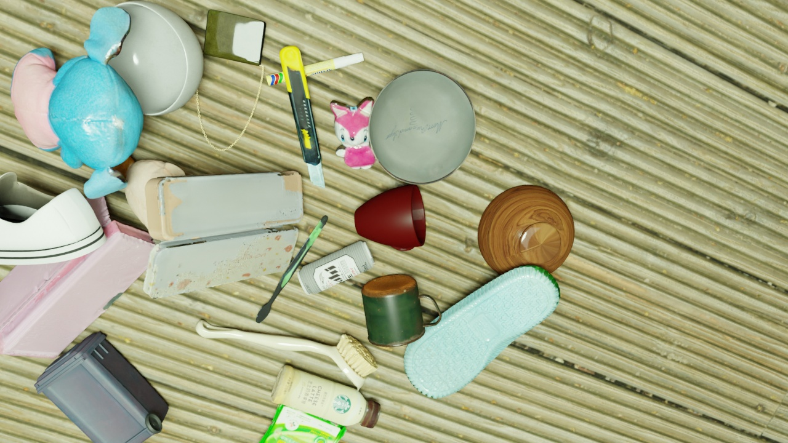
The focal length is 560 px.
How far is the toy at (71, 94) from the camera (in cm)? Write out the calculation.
Edges: (97, 9), (97, 197)
Physical span ≈ 22.4 cm
Apparent span = 197 - 9 = 188 px
Depth = focal length * physical span / apparent span = 560 * 22.4 / 188 = 66.7 cm
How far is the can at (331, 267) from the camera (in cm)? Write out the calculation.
Edges: (300, 284), (370, 252)
Physical span ≈ 11.2 cm
Apparent span = sqrt((370 - 300)^2 + (284 - 252)^2) = 77 px
Depth = focal length * physical span / apparent span = 560 * 11.2 / 77 = 81.5 cm
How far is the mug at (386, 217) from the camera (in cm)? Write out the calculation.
Edges: (354, 217), (425, 217)
Physical span ≈ 10.1 cm
Apparent span = 425 - 354 = 71 px
Depth = focal length * physical span / apparent span = 560 * 10.1 / 71 = 79.7 cm
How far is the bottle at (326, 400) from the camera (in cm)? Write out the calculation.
Edges: (275, 382), (378, 417)
Physical span ≈ 16.3 cm
Apparent span = sqrt((378 - 275)^2 + (417 - 382)^2) = 109 px
Depth = focal length * physical span / apparent span = 560 * 16.3 / 109 = 83.7 cm
